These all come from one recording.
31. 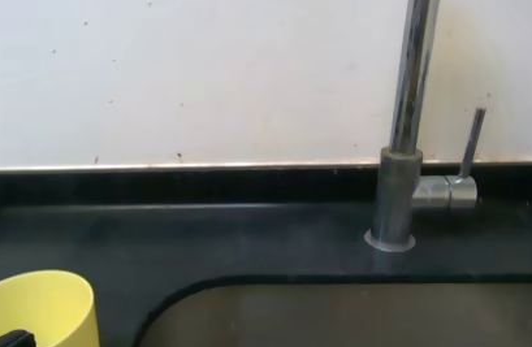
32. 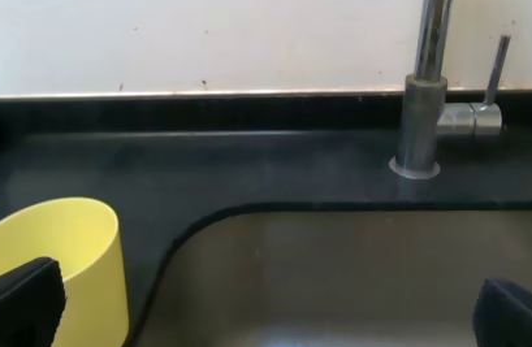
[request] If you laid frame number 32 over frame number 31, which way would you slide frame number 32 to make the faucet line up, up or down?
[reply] down
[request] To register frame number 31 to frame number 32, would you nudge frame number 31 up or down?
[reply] up
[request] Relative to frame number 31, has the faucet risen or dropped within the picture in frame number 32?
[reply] risen
